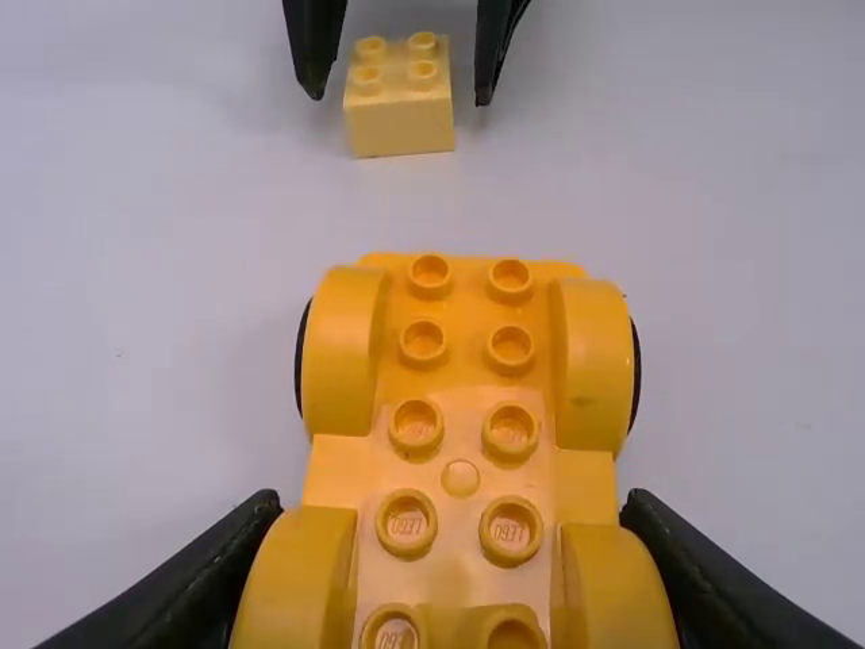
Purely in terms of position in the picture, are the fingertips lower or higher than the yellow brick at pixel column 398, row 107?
lower
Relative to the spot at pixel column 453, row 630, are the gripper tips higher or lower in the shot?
higher
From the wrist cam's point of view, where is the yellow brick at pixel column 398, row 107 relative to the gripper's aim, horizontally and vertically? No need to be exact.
left 0.01 m and up 0.06 m
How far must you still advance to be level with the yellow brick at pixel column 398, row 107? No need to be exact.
approx. 0.10 m
